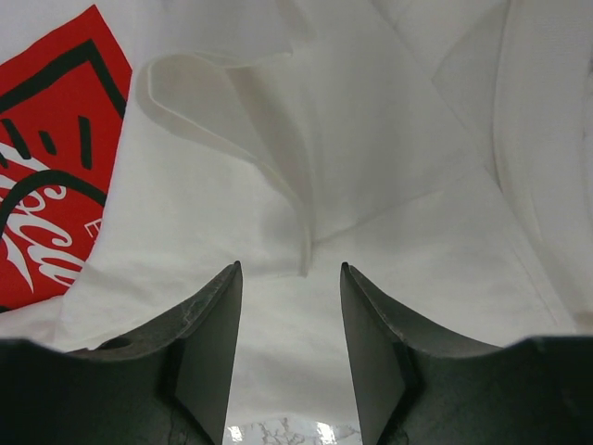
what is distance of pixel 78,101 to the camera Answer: 16.7 centimeters
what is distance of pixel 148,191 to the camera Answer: 18.0 centimeters
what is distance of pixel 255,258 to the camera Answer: 18.5 centimeters
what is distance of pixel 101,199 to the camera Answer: 18.7 centimeters
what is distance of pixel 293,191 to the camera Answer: 16.7 centimeters
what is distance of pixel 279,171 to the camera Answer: 16.3 centimeters
